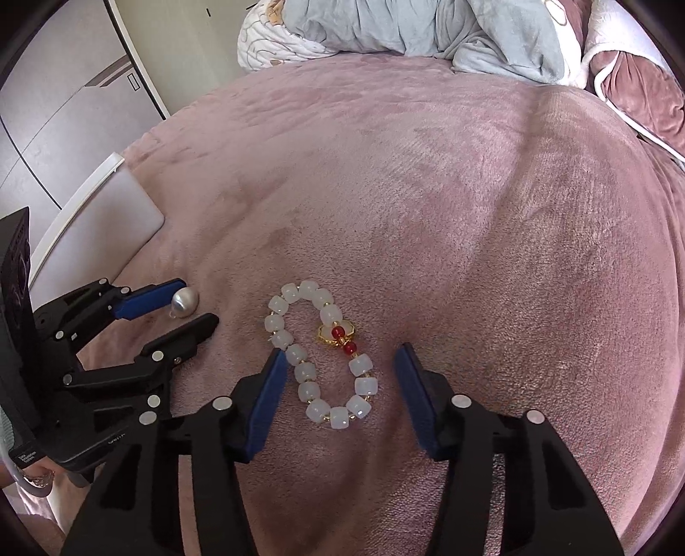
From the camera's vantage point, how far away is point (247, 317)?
13.8 centimetres

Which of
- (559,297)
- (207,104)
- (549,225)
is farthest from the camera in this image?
(207,104)

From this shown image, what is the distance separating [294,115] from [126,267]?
0.314 metres

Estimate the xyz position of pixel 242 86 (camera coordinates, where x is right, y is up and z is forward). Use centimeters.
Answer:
(-28.3, 56.1, 54.8)

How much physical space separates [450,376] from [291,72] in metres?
0.798

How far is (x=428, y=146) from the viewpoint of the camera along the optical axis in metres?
0.187

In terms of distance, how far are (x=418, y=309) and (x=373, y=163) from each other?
5.00 inches

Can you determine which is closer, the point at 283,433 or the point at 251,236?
the point at 283,433

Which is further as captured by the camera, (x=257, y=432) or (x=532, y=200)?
(x=532, y=200)

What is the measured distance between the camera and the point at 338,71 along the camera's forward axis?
478mm

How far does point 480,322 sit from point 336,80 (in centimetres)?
55.2

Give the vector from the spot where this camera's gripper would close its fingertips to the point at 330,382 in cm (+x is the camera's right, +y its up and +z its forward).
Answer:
(-0.6, -0.8, -1.6)

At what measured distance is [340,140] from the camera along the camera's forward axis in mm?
232

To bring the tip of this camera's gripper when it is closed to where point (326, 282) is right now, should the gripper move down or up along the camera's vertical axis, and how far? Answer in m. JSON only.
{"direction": "up", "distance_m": 0.038}

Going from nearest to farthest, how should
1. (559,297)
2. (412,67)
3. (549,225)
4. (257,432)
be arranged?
(257,432)
(559,297)
(549,225)
(412,67)

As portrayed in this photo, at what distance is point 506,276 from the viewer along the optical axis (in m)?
0.113

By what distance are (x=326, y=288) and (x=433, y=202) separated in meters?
0.087

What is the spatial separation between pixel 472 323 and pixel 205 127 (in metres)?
0.572

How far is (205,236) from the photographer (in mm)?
202

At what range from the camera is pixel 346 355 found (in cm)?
11.7

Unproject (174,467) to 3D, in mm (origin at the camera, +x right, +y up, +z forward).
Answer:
(-52, -57, 54)

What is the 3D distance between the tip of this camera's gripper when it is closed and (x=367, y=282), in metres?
0.039

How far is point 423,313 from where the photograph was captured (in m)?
0.122

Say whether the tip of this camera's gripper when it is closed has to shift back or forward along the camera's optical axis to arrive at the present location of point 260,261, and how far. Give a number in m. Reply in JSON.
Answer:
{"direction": "forward", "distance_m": 0.031}

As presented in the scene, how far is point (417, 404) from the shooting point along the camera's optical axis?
3.16 inches

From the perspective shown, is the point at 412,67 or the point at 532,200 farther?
the point at 412,67

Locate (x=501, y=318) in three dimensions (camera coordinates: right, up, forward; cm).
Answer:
(7.1, -1.5, 10.2)
